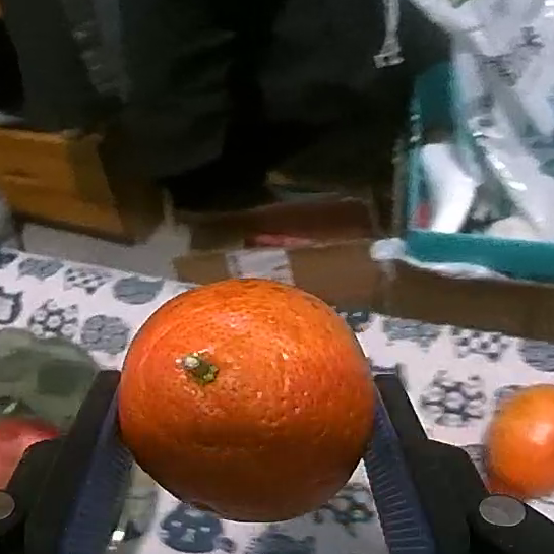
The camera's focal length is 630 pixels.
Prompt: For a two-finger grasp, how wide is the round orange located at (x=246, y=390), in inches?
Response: Something like 1.7 in.

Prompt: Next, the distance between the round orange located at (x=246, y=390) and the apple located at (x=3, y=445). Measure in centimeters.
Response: approx 30.1 cm

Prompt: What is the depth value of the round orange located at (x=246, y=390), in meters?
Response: About 0.094 m from the camera.

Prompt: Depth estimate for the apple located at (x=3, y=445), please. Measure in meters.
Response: That's 0.338 m.

